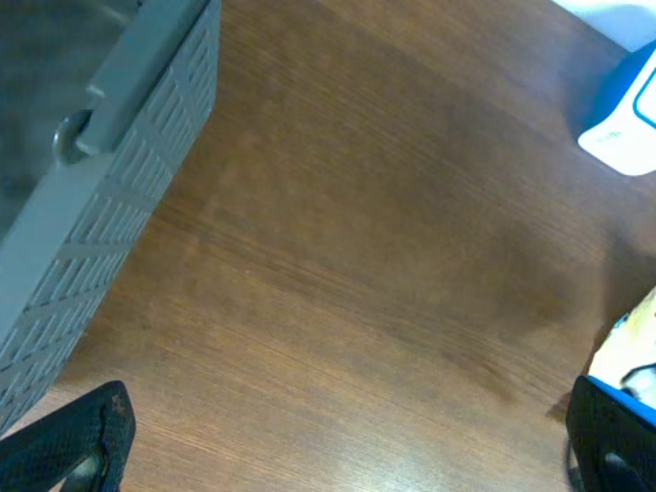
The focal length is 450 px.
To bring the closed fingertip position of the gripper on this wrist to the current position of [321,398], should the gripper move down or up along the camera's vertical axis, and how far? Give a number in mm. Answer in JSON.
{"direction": "down", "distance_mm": 117}

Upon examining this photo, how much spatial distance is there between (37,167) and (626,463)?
0.448 meters

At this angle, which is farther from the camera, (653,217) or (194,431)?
(653,217)

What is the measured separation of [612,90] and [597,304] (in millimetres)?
239

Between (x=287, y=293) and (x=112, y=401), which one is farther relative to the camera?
(x=287, y=293)

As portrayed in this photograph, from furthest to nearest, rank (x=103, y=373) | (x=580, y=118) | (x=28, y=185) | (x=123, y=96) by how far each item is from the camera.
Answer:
(x=580, y=118) → (x=103, y=373) → (x=28, y=185) → (x=123, y=96)

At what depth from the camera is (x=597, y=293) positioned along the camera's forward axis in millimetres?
489

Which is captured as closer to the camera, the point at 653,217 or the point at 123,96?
the point at 123,96

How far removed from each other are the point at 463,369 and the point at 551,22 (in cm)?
40.7

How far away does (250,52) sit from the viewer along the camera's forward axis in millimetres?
446

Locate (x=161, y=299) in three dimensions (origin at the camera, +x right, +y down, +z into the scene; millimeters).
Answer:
(-155, 51, 425)

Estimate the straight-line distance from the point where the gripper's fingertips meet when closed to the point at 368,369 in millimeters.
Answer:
367

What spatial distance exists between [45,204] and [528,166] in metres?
0.464

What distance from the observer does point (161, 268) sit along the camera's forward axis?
16.76 inches

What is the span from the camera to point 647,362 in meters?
0.460

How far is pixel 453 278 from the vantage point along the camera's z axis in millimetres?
465

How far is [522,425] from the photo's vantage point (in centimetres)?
46.9

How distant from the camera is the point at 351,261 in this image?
451mm

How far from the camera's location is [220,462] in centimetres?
42.6

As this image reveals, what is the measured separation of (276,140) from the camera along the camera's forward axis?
446 mm

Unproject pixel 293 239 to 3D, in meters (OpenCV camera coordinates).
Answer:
(-0.034, -0.006, 0.444)

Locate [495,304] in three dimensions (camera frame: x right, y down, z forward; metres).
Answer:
(0.182, 0.063, 0.471)

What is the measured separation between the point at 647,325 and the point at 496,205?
0.686 ft

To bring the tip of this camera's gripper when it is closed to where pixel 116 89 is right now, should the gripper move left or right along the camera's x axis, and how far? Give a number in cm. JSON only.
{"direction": "left", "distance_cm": 7.6}

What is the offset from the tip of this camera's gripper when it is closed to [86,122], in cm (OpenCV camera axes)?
(-8.6, -7.6, 6.0)

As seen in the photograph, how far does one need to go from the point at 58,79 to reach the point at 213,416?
0.332 metres

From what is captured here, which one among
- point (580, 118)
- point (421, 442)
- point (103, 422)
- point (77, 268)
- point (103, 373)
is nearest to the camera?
point (103, 422)
